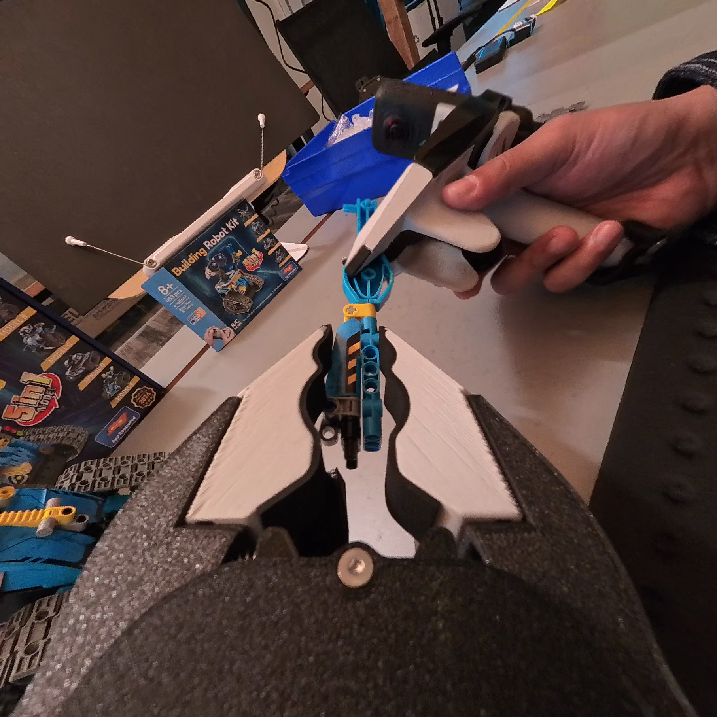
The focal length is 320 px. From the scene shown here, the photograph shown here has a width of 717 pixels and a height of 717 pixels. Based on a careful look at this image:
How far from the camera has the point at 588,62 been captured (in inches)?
19.04

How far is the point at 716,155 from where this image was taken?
160 mm

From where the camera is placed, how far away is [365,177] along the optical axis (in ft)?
1.74

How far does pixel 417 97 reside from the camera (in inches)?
8.76

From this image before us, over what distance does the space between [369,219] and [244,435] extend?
5.08 inches

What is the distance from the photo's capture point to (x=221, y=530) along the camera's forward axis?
60 millimetres

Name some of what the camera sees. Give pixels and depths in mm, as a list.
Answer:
- black board [124, 105]: 404 mm
- grey table [494, 372]: 223 mm
- blue toy arm assembly [356, 376]: 129 mm
- blue bin [350, 167]: 523 mm

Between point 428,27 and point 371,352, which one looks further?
point 428,27

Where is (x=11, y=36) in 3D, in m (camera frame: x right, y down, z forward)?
(-0.391, -0.363, 0.365)

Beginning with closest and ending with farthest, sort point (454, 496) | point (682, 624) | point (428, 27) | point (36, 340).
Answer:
point (454, 496) → point (682, 624) → point (36, 340) → point (428, 27)

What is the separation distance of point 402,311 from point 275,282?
0.26 m

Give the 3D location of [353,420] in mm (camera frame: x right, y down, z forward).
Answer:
(-2, 24, 123)

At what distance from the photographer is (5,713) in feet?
0.56

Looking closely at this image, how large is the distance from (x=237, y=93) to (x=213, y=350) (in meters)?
0.36

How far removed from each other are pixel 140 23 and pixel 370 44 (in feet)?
4.21

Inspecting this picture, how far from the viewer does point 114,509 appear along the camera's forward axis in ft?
0.83

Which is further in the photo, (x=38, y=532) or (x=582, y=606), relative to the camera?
(x=38, y=532)

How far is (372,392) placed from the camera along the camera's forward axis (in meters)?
0.13
